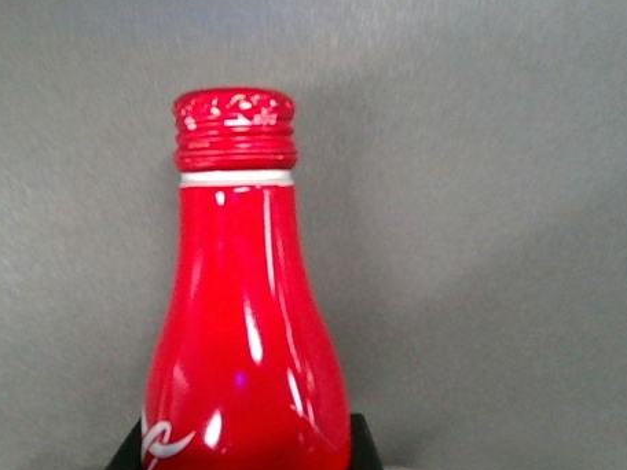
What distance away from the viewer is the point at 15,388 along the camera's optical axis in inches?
5.98

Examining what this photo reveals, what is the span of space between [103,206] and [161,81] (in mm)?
40

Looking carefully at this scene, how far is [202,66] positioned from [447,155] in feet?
0.25

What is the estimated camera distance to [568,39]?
0.526ft

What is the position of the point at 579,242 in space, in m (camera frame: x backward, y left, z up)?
(-0.166, -0.081, -0.002)

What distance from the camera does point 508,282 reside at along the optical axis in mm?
164

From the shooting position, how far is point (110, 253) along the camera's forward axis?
152mm

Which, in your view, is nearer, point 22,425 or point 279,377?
point 279,377

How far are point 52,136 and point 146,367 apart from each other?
0.239 feet

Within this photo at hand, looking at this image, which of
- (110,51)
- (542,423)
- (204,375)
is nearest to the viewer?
(204,375)

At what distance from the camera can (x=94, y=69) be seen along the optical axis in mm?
148

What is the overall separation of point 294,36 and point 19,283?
0.353 feet

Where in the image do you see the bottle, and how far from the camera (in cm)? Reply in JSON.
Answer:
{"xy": [239, 341], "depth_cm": 10.9}

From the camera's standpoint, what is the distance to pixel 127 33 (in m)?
0.15

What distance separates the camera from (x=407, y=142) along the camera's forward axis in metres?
0.16

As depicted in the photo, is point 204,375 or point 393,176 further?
point 393,176

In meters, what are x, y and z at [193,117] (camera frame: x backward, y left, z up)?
(-0.114, 0.026, 0.025)

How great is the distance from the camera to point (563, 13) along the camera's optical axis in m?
0.16
